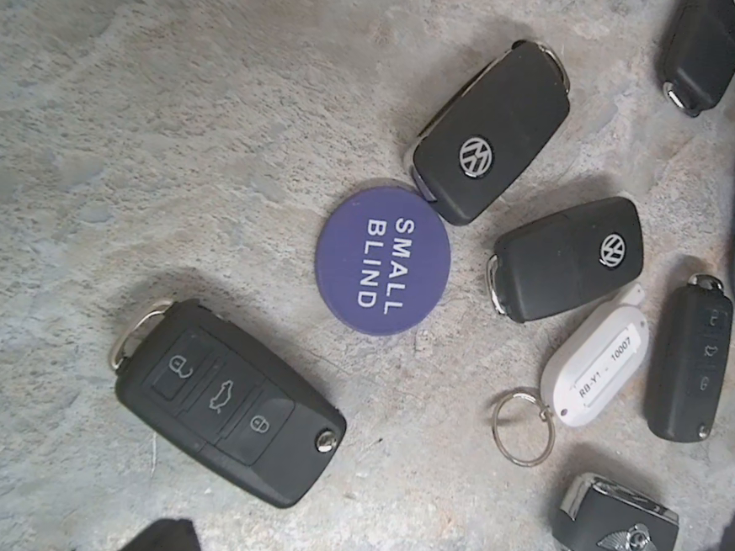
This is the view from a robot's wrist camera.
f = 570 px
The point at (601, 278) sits 20.3 centimetres from the camera.
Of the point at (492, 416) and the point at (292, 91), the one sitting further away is the point at (492, 416).
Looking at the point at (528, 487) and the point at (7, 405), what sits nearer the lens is the point at (7, 405).
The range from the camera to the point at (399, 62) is 18.3 centimetres.
